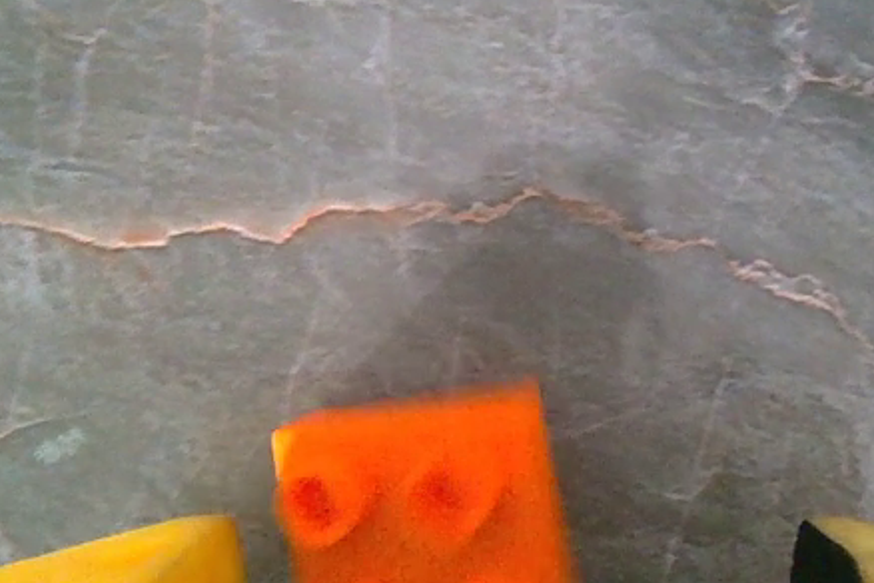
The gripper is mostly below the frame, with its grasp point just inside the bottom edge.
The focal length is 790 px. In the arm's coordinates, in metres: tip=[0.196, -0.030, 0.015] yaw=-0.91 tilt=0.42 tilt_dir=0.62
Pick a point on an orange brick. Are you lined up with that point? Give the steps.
Orange brick: at (420, 518)
Spot straight below the gripper: (507, 562)
Gap right in the picture ≈ -0.009 m
Gap up in the picture ≈ 0.007 m
Picture right, in the arm's axes = (cos(yaw), sin(yaw)) = (cos(-0.91), sin(-0.91)) = (0.614, -0.790)
Picture up, in the arm's axes = (-sin(yaw), cos(yaw)) = (0.790, 0.614)
Move = gap right * picture right + gap up * picture up = -0.009 * (0.614, -0.790) + 0.007 * (0.790, 0.614) = (0.000, 0.011) m
Goal = tip + move = (0.196, -0.030) + (0.000, 0.011) = (0.196, -0.019) m
Distance to move = sqrt(0.000^2 + 0.011^2) = 0.011 m
Lined up (within 0.02 m)? 0.011 < 0.02, so yes
